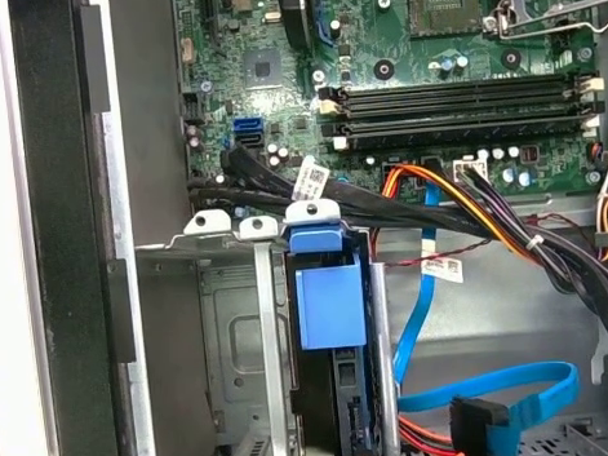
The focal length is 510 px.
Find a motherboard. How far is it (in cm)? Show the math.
Position in the image: (365, 72)
Endpoints: (180, 83), (600, 83)
Size in the image = 600 − 180 = 420 px
Real size ≈ 24.0 cm
Depth = focal length × real size / size in the image = 510 × 24.0 / 420 = 29.1 cm
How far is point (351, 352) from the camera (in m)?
0.17
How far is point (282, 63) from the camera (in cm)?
30.1
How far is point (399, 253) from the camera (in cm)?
31.7
